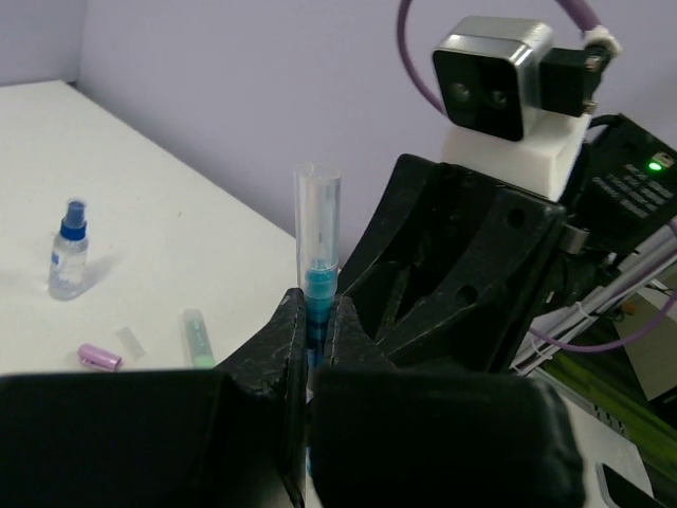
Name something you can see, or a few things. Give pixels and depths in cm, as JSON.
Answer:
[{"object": "blue-capped bottle", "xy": [69, 252], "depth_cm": 42.2}, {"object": "green marker", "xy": [197, 337], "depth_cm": 49.8}]

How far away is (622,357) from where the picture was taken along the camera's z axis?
10.019 feet

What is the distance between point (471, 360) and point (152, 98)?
31.01 inches

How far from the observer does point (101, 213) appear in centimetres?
57.8

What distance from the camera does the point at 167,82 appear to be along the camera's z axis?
73.9cm

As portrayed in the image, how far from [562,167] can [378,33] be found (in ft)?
1.719

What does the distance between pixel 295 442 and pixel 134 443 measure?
55mm

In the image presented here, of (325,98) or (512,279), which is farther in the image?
(325,98)

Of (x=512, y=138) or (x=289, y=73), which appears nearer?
(x=512, y=138)

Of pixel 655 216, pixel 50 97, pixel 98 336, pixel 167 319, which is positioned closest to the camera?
pixel 655 216

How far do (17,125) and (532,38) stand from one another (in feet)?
2.427

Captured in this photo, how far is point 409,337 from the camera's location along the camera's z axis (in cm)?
15.3

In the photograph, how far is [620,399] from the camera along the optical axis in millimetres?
2575

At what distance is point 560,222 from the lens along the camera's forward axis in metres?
0.156

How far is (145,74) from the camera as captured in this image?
0.746 metres

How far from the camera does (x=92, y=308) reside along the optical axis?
1.548ft

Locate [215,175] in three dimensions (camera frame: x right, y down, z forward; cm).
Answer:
(-23.8, -15.9, 79.9)

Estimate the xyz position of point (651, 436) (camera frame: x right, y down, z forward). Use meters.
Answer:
(1.857, 1.061, 2.442)
